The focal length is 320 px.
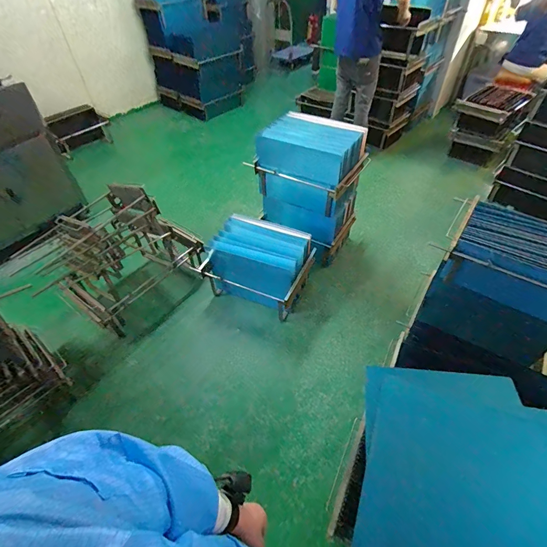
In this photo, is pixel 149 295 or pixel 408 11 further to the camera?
pixel 408 11

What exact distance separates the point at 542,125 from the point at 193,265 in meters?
2.472

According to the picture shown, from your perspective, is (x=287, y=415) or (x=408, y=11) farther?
(x=408, y=11)

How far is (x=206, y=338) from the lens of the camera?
179.5 centimetres

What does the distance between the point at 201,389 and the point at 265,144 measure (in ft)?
4.486

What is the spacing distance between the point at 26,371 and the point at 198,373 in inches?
28.06

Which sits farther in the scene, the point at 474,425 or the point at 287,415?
the point at 287,415

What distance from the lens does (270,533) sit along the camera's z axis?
46.38 inches

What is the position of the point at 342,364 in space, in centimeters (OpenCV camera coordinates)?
(35.5, 46.9, 165.1)

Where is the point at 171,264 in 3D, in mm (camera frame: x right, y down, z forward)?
(-591, -53, 1857)

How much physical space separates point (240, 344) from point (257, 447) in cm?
55.5

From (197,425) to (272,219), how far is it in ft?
4.202

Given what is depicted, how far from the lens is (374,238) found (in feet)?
7.716

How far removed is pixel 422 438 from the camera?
1074mm

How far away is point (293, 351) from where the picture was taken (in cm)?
173.0

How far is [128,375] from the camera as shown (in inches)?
62.68

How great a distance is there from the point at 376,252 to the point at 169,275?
54.70 inches

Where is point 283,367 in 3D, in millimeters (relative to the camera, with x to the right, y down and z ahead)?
(53, 486, 1664)

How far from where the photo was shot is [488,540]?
2.935 ft

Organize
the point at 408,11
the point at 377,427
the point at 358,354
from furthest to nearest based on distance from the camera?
the point at 408,11
the point at 358,354
the point at 377,427

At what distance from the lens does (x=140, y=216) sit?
159.9 cm

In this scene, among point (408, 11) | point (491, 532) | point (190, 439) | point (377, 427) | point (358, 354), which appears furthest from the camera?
point (408, 11)

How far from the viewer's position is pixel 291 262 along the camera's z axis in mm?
1778
